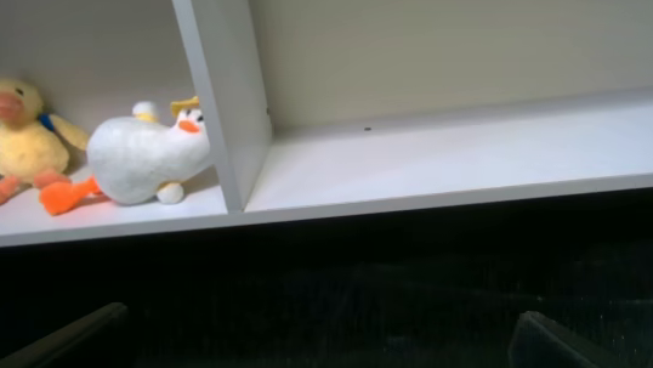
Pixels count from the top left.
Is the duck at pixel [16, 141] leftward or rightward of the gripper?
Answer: Left
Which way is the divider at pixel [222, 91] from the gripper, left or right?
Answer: Left
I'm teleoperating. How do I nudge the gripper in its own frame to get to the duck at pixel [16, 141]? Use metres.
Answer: Left 0.312 metres, then down 0.068 metres, then forward 0.291 metres
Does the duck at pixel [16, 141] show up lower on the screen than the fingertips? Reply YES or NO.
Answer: NO
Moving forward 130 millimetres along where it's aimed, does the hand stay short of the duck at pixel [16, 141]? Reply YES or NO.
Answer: YES
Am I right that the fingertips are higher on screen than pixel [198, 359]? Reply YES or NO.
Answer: YES
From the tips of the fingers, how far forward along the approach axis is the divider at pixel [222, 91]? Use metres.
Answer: 0.233 metres
